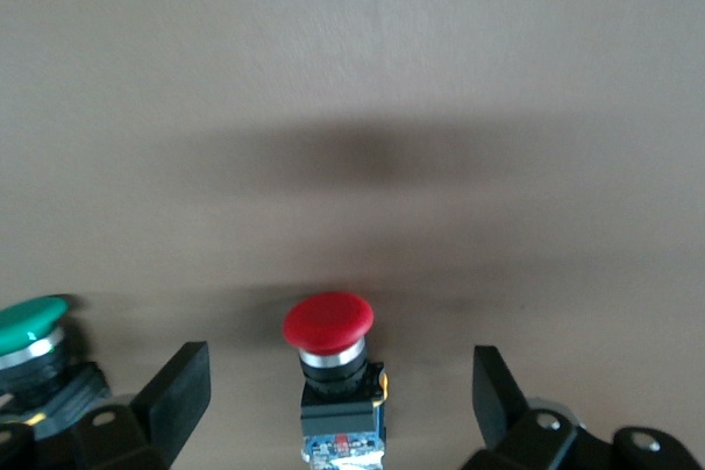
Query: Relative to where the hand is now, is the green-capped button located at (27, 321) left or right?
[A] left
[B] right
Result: A
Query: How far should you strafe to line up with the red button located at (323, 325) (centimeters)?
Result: left: 1.1 cm
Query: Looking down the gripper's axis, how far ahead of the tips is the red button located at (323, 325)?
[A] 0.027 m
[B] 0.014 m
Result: A
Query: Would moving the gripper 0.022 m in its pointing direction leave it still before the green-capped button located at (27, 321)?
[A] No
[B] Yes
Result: B
